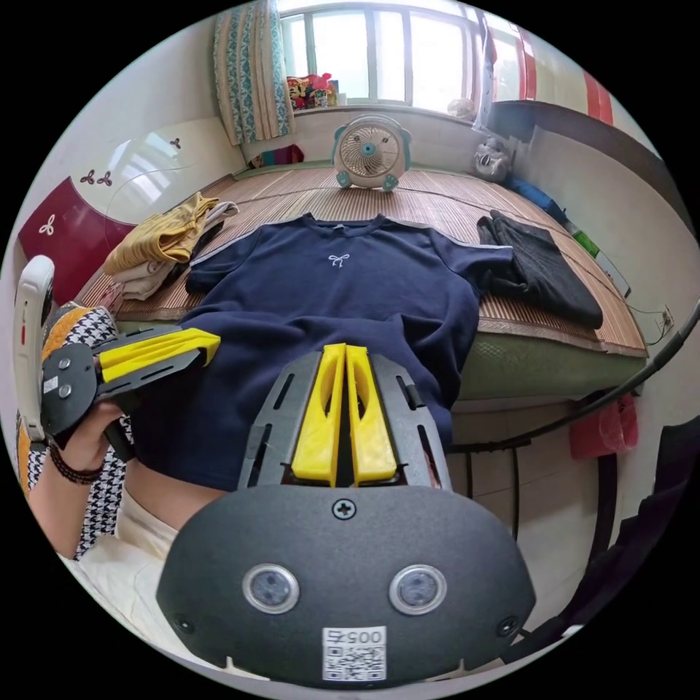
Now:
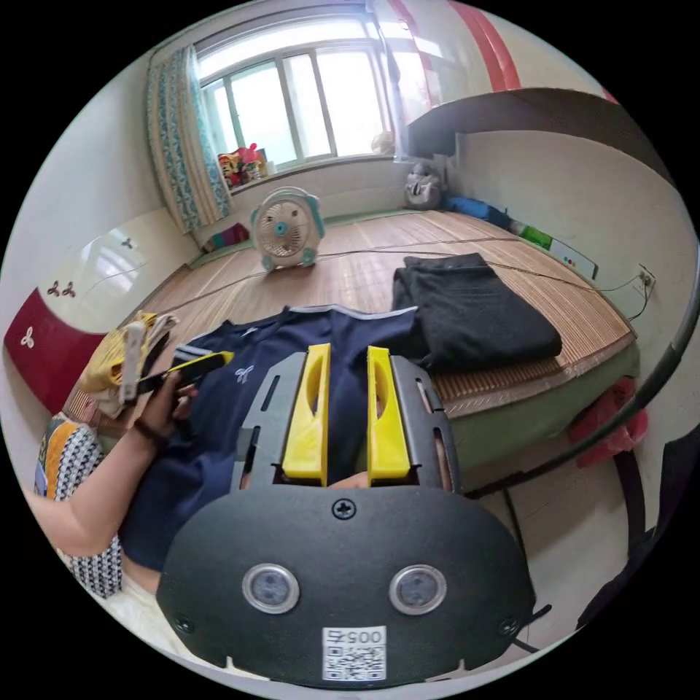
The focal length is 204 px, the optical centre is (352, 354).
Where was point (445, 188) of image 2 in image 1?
[510, 169]
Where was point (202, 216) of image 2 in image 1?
[258, 130]
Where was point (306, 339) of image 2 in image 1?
[408, 245]
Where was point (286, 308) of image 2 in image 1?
[381, 216]
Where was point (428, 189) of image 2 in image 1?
[497, 164]
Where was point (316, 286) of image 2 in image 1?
[401, 209]
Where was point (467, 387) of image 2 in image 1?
[542, 319]
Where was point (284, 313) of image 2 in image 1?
[378, 219]
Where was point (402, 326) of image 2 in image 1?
[502, 256]
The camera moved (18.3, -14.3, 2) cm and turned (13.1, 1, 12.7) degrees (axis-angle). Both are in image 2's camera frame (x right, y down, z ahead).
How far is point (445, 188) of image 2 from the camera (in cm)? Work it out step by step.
Match in image 1: (510, 169)
Lens distortion: too large to triangulate
Estimated depth ≈ 137.5 cm
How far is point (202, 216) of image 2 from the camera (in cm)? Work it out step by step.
Match in image 1: (258, 130)
Lens distortion: too large to triangulate
Estimated depth ≈ 129.4 cm
